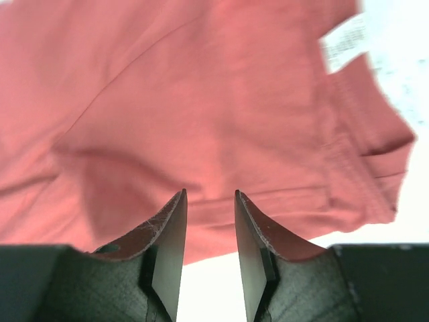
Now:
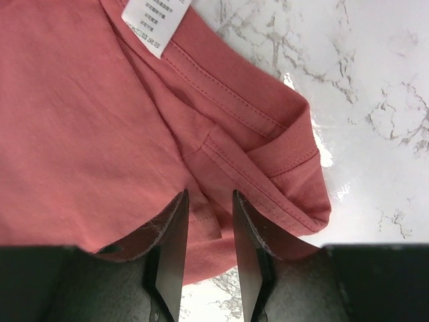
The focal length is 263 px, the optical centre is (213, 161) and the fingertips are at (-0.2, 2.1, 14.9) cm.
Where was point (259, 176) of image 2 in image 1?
[365, 175]
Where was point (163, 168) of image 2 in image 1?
[301, 149]
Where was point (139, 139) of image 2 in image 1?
[291, 124]
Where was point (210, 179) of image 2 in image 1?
[332, 168]
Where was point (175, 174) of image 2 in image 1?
[309, 157]
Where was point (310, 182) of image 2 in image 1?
[393, 188]
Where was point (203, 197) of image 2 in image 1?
[323, 179]
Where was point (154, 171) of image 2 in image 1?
[295, 151]
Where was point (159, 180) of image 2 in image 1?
[296, 158]
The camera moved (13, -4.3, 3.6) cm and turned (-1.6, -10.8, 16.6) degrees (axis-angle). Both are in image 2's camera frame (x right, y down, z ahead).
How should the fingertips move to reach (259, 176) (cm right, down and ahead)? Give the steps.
In image 1: (365, 175)
Lens distortion: small
With the camera's turn undone = (365, 175) rotated by (1.6, 10.8, -16.6) degrees = (436, 111)
Shift in x = 436 - 259 = 177 px
Pixels from centre = 436 - 213 = 223 px
Depth = (focal length * move right - pixels from centre * move ahead) / shift = (263 * 13 - 223 * 3.6) / 177 = (3419 - 802.8) / 177 = 2616.2 / 177 = 14.8 cm
Right of the camera = (x - centre x) * depth / focal length = (259 - 213) * 14.8 / 263 = 2.6 cm
Down from the camera = (y - centre y) * depth / focal length = (176 - 161) * 14.8 / 263 = 0.8 cm
Offset = (right, down, depth) - fingertips = (2.6, 0.8, 14.8) - (-0.2, 2.1, 14.9) = (2.8, -1.3, -0.1) cm
Between the fingers? maybe
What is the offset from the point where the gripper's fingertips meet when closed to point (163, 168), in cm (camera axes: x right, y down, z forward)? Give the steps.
In image 1: (301, 149)
Lens distortion: small
With the camera's turn undone = (301, 149) rotated by (1.6, 10.8, -16.6) degrees = (351, 106)
Shift in x = 351 - 163 = 188 px
Pixels from centre = 351 - 213 = 138 px
Depth = (focal length * move right - pixels from centre * move ahead) / shift = (263 * 13 - 138 * 3.6) / 188 = (3419 - 496.8) / 188 = 2922.2 / 188 = 15.5 cm
Right of the camera = (x - centre x) * depth / focal length = (163 - 213) * 15.5 / 263 = -2.9 cm
Down from the camera = (y - centre y) * depth / focal length = (168 - 161) * 15.5 / 263 = 0.4 cm
Offset = (right, down, depth) - fingertips = (-2.9, 0.4, 15.5) - (-0.2, 2.1, 14.9) = (-2.7, -1.7, 0.6) cm
Between the fingers? no
